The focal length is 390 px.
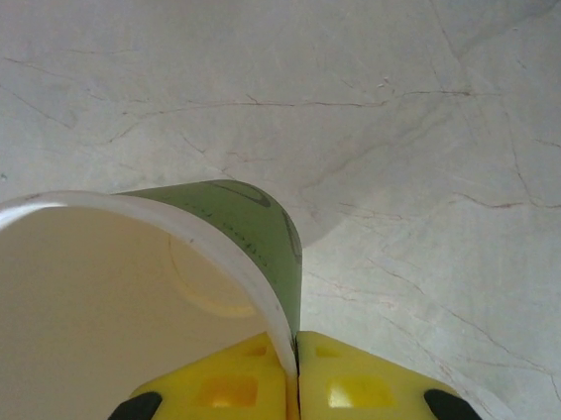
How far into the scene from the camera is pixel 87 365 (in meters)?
0.121

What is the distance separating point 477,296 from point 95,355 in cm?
16.8

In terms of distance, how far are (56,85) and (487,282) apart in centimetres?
25.2

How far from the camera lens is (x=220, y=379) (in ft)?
0.232

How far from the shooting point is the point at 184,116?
0.204 m

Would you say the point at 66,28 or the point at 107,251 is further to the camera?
the point at 66,28

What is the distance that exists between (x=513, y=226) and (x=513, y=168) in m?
0.027

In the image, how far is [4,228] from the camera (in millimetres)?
84

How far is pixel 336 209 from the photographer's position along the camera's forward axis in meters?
0.196

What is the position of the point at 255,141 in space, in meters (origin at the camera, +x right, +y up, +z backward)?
(-0.013, 0.035, -0.198)

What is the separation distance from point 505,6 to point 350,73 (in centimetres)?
6.8

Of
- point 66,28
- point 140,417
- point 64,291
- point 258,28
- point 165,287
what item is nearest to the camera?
point 140,417

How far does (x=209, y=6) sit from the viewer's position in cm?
18.6

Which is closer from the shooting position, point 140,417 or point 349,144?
point 140,417

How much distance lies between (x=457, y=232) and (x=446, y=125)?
5.1cm

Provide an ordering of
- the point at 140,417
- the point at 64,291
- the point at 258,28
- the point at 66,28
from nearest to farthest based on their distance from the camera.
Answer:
the point at 140,417, the point at 64,291, the point at 258,28, the point at 66,28

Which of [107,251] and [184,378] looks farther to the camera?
[107,251]

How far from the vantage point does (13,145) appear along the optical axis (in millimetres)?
237

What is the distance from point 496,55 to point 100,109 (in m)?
0.199

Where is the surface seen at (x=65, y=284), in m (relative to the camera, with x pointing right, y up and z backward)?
(-0.062, -0.022, -0.113)

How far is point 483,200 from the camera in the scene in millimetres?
177

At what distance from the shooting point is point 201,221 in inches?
3.03

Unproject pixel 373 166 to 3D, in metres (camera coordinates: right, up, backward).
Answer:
(0.044, 0.021, -0.186)
